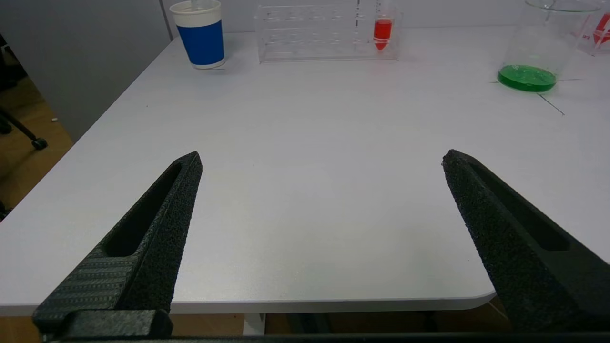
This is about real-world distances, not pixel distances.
- The spot at (376,237) and the spot at (525,287): distance?
- 18.3 cm
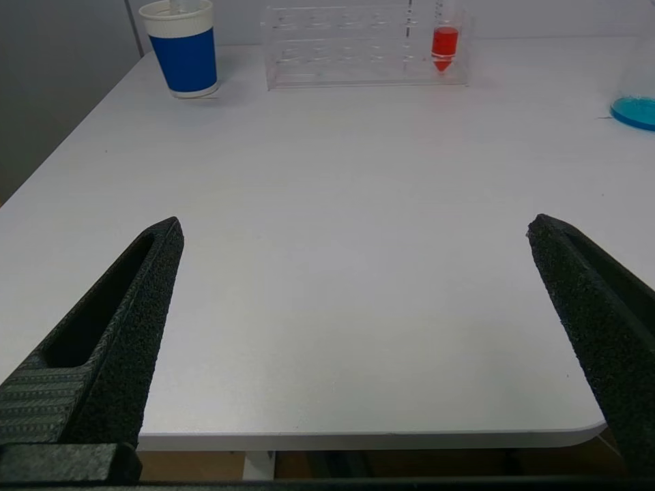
- The spot at (560,66) and the spot at (108,398): distance?
- 64.8 cm
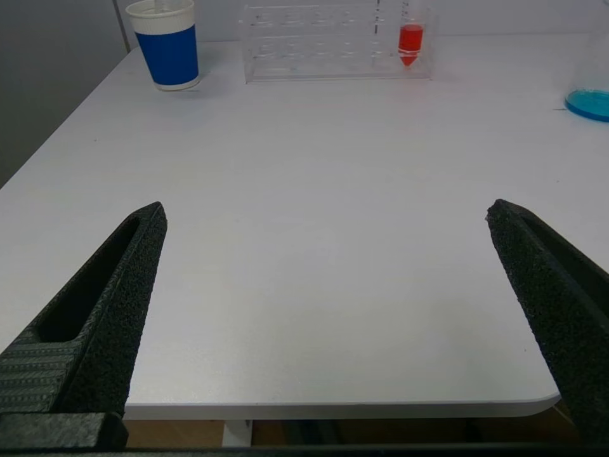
- The spot at (451,317) and the spot at (480,173): distance?
- 16.8 cm
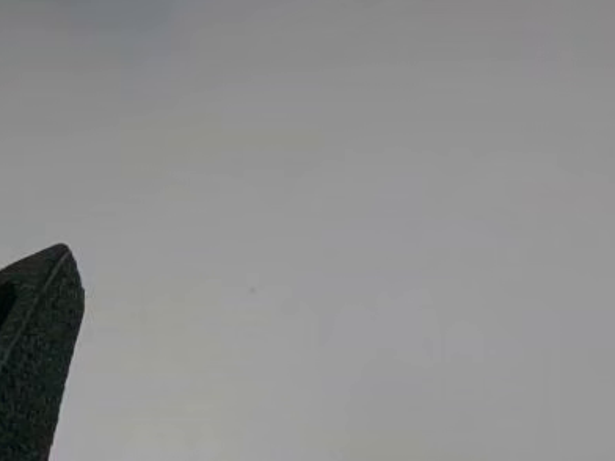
- The spot at (414,311) and the spot at (490,328): distance?
- 2.5 cm
